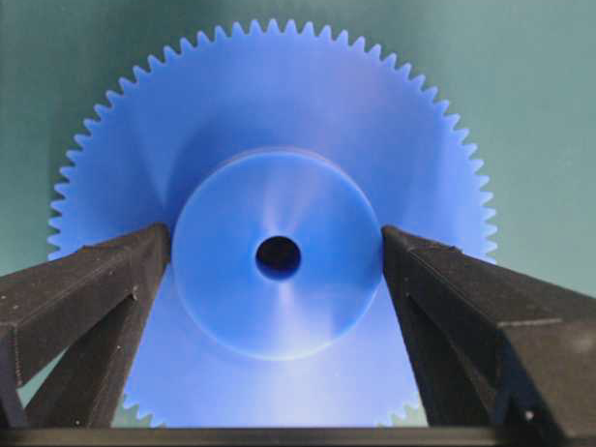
What's the z-distance of point (x=23, y=116) from the camera? Round it.

0.16m

Which is the more distant of point (x=535, y=146) and point (x=11, y=304)?

Point (x=535, y=146)

Let me know the depth of point (x=111, y=313). Round it.

0.14m

What's the distance from my viewpoint to point (x=136, y=237)? Round it.

0.15m

From the camera, how far is point (x=542, y=395)? Round it.

0.09m

